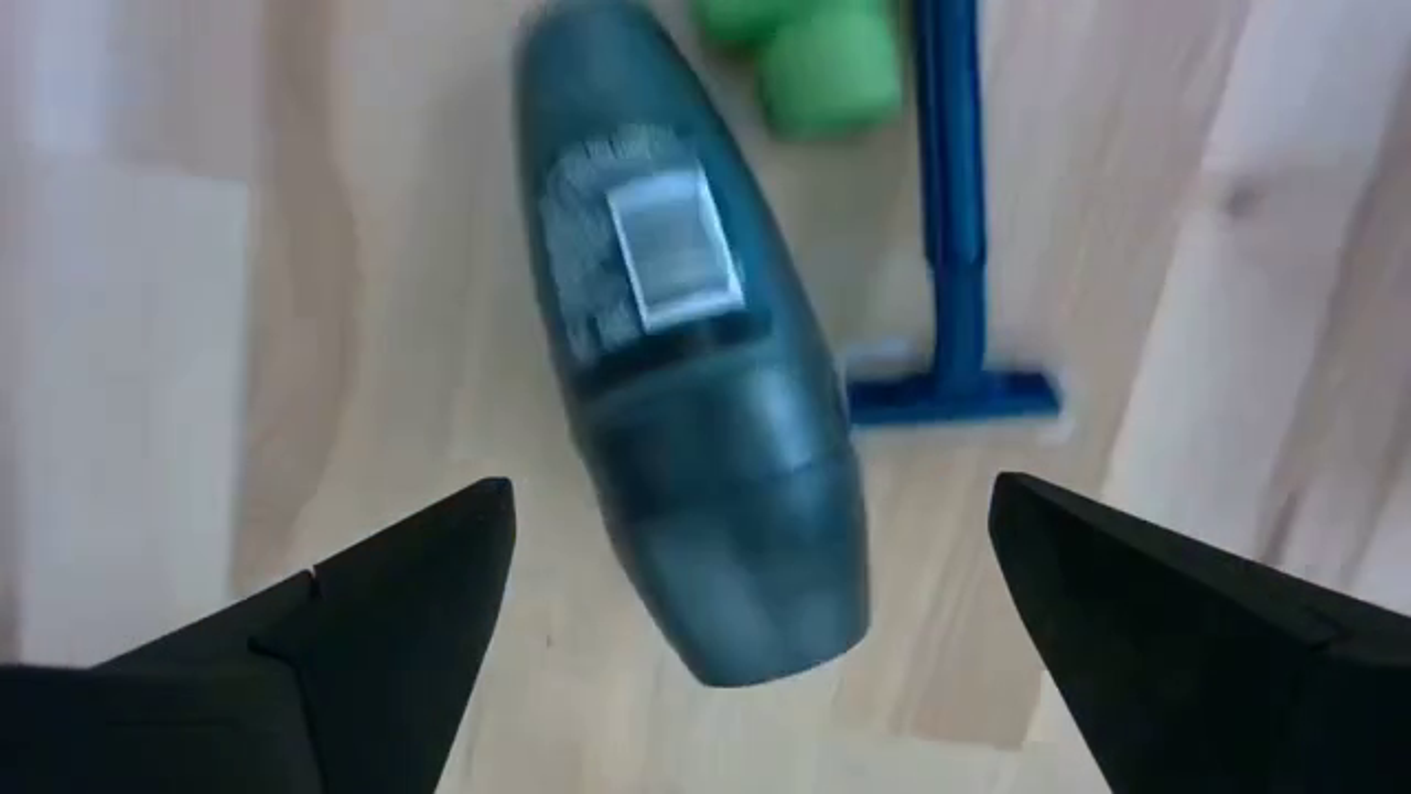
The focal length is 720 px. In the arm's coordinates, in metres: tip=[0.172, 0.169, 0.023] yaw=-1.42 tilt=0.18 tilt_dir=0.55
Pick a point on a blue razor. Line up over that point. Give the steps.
Blue razor: pixel (951, 221)
Spot straight below the gripper: (771, 516)
Error right in the picture ≈ 0.032 m
Error up in the picture ≈ 0.045 m
Picture right, in the arm's axes = (cos(yaw), sin(yaw)) = (cos(-1.42), sin(-1.42)) = (0.150, -0.989)
Picture up, in the arm's axes = (-sin(yaw), cos(yaw)) = (0.989, 0.150)
Move = error right × picture right + error up × picture up = 0.032 × (0.150, -0.989) + 0.045 × (0.989, 0.150) = (0.049, -0.025) m
Target = tip + move = (0.172, 0.169) + (0.049, -0.025) = (0.221, 0.144) m
Distance to move = √(0.049² + (-0.025)²) = 0.055 m
Lined up before moving (within 0.02 m)? 0.055 ≥ 0.02, so no
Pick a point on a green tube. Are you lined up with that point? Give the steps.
Green tube: pixel (799, 51)
Spot straight below the gripper: (771, 516)
Error right in the picture ≈ 0.004 m
Error up in the picture ≈ 0.071 m
Picture right, in the arm's axes = (cos(yaw), sin(yaw)) = (cos(-1.42), sin(-1.42)) = (0.150, -0.989)
Picture up, in the arm's axes = (-sin(yaw), cos(yaw)) = (0.989, 0.150)
Move = error right × picture right + error up × picture up = 0.004 × (0.150, -0.989) + 0.071 × (0.989, 0.150) = (0.071, 0.007) m
Target = tip + move = (0.172, 0.169) + (0.071, 0.007) = (0.243, 0.176) m
Distance to move = √(0.071² + 0.007²) = 0.071 m
Lined up (within 0.02 m)? 0.071 ≥ 0.02, so no
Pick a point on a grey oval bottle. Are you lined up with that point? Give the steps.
Grey oval bottle: pixel (688, 409)
Spot straight below the gripper: (771, 516)
Error right in the picture ≈ -0.011 m
Error up in the picture ≈ 0.018 m
Picture right, in the arm's axes = (cos(yaw), sin(yaw)) = (cos(-1.42), sin(-1.42)) = (0.150, -0.989)
Picture up, in the arm's axes = (-sin(yaw), cos(yaw)) = (0.989, 0.150)
Move = error right × picture right + error up × picture up = -0.011 × (0.150, -0.989) + 0.018 × (0.989, 0.150) = (0.016, 0.014) m
Target = tip + move = (0.172, 0.169) + (0.016, 0.014) = (0.188, 0.183) m
Distance to move = √(0.016² + 0.014²) = 0.021 m
Lined up (within 0.02 m)? 0.021 ≥ 0.02, so no
